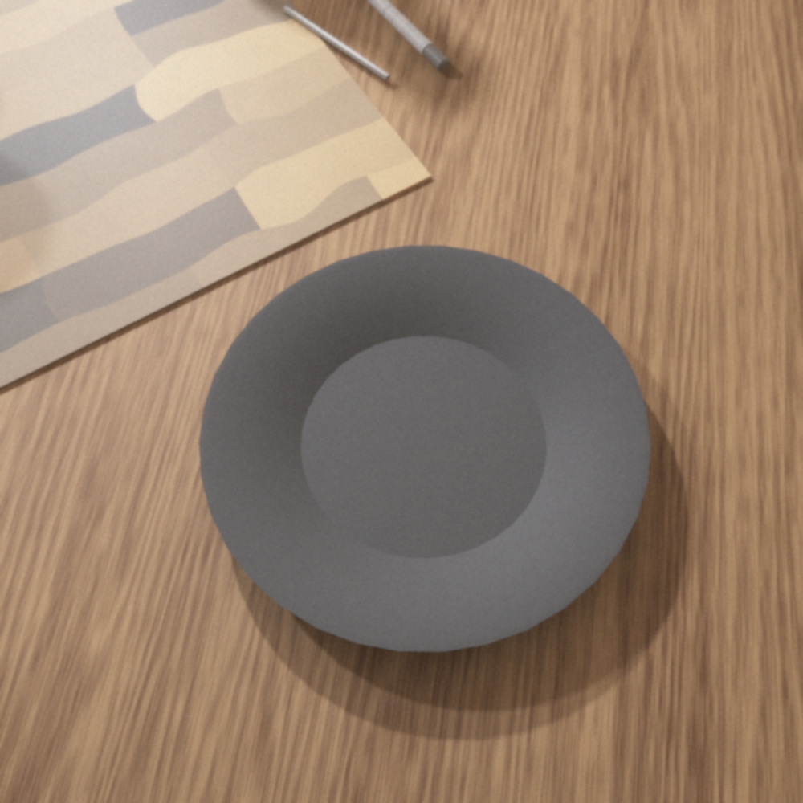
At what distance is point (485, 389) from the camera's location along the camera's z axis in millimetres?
374

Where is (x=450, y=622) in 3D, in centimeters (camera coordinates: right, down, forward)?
(1.6, 7.4, 32.1)

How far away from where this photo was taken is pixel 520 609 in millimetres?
322

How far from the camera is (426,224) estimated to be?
41.7 centimetres

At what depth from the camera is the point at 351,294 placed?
1.266 ft

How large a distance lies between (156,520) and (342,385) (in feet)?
0.285

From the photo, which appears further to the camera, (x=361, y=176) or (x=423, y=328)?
(x=361, y=176)

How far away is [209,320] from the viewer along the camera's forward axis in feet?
1.303

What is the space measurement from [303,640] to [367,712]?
0.109 ft

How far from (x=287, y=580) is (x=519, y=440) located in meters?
0.102

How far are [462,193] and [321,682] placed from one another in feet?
0.718

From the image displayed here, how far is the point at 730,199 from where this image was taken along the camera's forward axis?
418 millimetres

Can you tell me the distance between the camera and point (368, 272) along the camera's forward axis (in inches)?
15.29

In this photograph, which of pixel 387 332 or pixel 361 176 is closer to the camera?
pixel 387 332

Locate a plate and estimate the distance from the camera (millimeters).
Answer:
(424,448), 363 millimeters

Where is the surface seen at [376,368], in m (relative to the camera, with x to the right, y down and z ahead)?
(-0.010, -0.013, 0.379)

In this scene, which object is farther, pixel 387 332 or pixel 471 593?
pixel 387 332

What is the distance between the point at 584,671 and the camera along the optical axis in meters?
0.326
